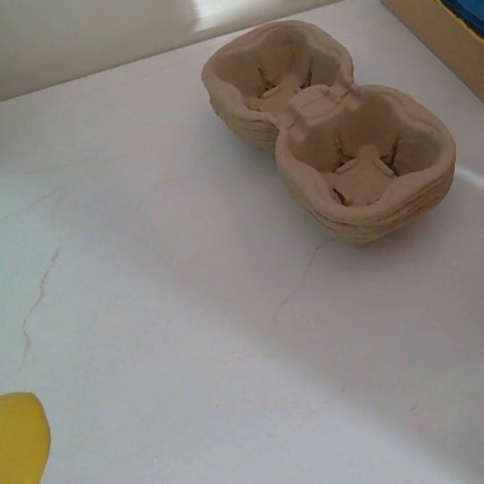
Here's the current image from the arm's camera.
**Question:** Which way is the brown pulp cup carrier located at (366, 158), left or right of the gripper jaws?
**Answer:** right

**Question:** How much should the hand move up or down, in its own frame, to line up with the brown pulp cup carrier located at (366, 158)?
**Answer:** 0.041 metres down

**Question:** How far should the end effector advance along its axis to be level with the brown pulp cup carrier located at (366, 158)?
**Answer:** around 0.291 metres

